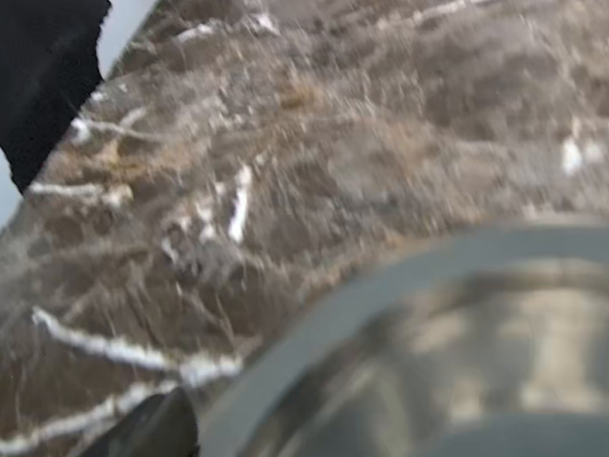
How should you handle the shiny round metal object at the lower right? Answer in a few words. Grip its rim gently
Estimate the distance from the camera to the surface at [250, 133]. 10.9 inches
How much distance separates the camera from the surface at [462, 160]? 8.4 inches
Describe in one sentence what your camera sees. A shiny, round, grey metal object with a smooth rim is partly in view on a brown marble-patterned surface with white veins, with dark shapes at the left and bottom edges.
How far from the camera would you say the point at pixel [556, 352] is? 6.2 inches
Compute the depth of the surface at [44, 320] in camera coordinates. 10.4 inches
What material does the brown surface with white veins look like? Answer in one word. Marble
